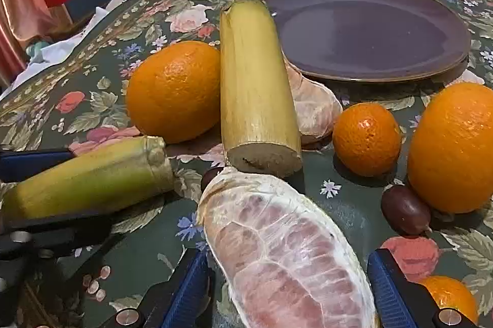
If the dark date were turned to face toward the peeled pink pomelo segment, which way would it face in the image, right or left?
Left

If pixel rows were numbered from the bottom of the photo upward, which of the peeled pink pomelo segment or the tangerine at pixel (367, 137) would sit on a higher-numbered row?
The tangerine

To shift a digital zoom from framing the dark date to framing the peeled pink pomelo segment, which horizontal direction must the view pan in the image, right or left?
Left

